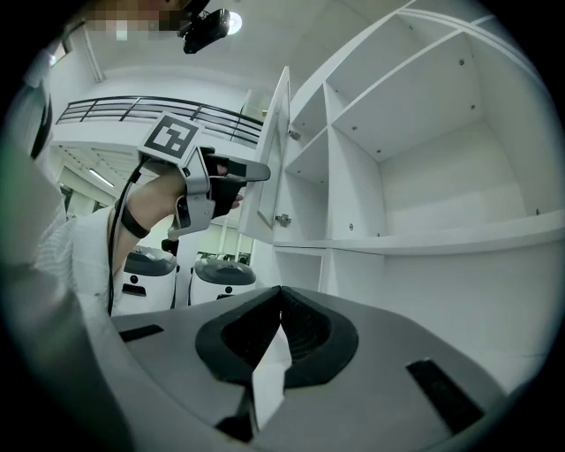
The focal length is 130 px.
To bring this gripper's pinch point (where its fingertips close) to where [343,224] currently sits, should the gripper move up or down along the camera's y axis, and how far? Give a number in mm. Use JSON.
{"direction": "up", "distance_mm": 52}

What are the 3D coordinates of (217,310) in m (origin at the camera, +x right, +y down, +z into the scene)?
(-0.037, 0.049, 0.063)

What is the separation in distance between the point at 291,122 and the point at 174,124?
0.662m

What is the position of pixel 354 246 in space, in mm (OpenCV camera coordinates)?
(109, 35, 189)

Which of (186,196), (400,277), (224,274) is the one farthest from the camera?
(224,274)

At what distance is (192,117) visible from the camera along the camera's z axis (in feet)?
5.689

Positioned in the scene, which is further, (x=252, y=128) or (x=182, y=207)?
(x=252, y=128)

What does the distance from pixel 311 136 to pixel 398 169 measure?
49.7cm

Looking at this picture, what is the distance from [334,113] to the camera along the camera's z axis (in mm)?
308

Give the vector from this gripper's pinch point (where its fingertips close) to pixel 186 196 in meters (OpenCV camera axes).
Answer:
(-0.115, -0.088, 0.040)

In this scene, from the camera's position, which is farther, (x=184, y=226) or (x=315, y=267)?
(x=315, y=267)

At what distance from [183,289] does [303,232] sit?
134.8 centimetres

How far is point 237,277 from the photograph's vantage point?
3.005 feet

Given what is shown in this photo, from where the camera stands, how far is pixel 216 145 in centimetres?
171.6

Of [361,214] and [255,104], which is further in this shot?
[255,104]

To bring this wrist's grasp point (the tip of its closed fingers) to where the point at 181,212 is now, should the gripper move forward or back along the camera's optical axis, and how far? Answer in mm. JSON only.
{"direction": "forward", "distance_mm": 48}

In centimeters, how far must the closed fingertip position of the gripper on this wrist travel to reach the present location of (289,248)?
27.2

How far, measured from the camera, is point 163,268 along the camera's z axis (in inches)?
26.60

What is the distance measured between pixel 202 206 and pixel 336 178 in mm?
251

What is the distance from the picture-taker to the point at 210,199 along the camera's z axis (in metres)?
0.173

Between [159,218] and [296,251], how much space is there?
0.295 meters

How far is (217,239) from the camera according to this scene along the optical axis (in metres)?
5.143

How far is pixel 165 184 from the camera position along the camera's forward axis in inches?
5.72

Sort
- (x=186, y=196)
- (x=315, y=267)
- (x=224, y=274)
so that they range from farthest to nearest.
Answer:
(x=224, y=274), (x=315, y=267), (x=186, y=196)

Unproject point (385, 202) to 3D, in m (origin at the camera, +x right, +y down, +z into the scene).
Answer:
(0.314, -0.066, 0.350)

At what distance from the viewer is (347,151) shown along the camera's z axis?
0.297 m

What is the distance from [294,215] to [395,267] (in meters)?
0.382
